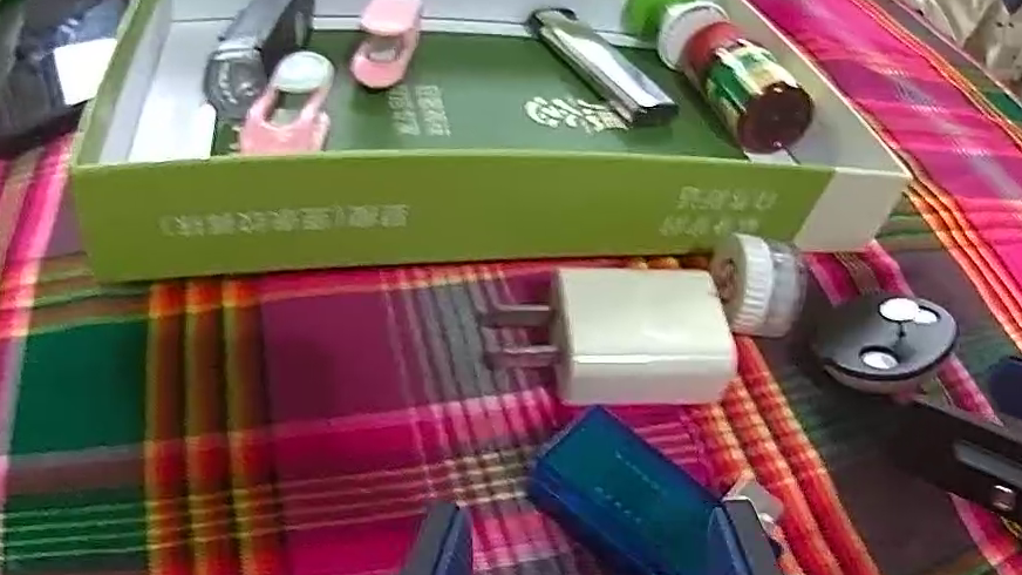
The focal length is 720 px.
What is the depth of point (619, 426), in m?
0.15
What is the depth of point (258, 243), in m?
0.16
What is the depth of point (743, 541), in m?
0.10
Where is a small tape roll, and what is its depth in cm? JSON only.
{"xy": [758, 275], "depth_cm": 17.8}
